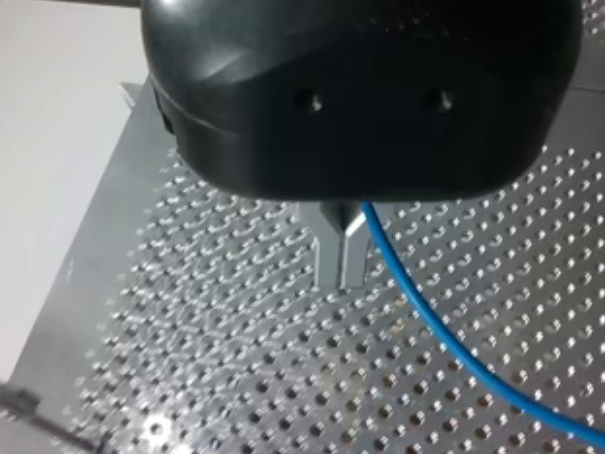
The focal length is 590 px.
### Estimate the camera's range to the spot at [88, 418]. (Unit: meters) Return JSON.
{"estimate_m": 0.380}

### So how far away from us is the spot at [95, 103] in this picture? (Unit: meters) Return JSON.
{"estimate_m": 0.557}

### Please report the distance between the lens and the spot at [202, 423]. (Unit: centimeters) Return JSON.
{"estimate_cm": 37.3}

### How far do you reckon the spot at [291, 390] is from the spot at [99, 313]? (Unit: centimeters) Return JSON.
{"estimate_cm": 14.9}

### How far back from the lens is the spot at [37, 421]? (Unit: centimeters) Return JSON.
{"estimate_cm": 30.6}

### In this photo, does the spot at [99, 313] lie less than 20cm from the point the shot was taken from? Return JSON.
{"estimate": false}

